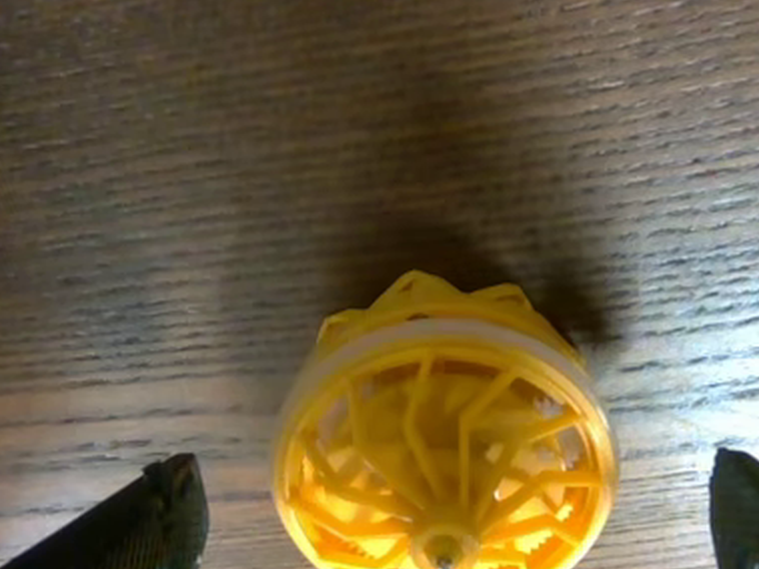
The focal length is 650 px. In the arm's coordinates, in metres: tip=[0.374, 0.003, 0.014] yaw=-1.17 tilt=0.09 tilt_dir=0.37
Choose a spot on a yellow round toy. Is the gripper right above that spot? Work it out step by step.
Yellow round toy: pixel (449, 477)
Going straight down, the gripper lands at: (439, 490)
Offset right in the picture: about 0.001 m
Offset up in the picture: about 0.006 m
Picture right, in the arm's axes = (cos(yaw), sin(yaw)) = (cos(-1.17), sin(-1.17)) = (0.390, -0.921)
Picture up, in the arm's axes = (-sin(yaw), cos(yaw)) = (0.921, 0.390)
Move = offset right * picture right + offset up * picture up = 0.001 * (0.390, -0.921) + 0.006 * (0.921, 0.390) = (0.006, 0.001) m
Goal = tip + move = (0.374, 0.003) + (0.006, 0.001) = (0.380, 0.004) m
Distance to move = sqrt(0.006^2 + 0.001^2) = 0.006 m
Lined up (within 0.02 m)? 0.006 < 0.02, so yes
